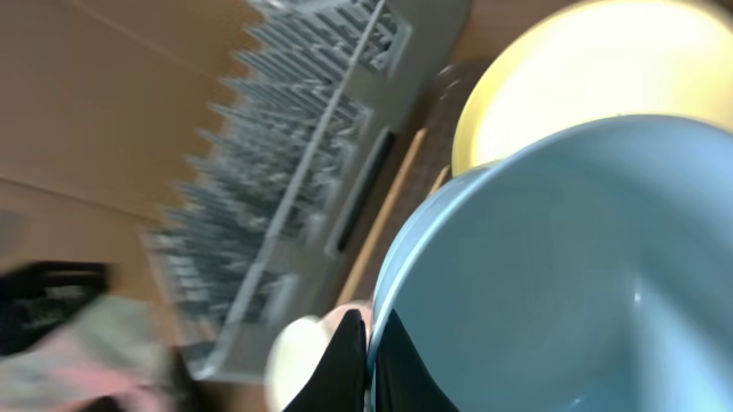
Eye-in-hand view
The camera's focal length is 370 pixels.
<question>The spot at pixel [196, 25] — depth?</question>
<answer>About 34.2 inches</answer>
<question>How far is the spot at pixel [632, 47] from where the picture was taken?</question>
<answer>About 10.2 inches</answer>
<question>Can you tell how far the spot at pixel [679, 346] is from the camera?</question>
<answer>About 5.0 inches</answer>
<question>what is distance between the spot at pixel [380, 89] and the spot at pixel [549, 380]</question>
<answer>About 12.2 inches</answer>
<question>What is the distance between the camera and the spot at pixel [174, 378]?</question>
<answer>About 22.8 inches</answer>
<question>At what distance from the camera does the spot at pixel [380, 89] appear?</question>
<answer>About 15.1 inches</answer>
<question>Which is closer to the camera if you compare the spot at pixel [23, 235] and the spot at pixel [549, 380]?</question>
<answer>The spot at pixel [549, 380]</answer>
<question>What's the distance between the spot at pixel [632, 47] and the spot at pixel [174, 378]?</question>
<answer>About 27.4 inches</answer>
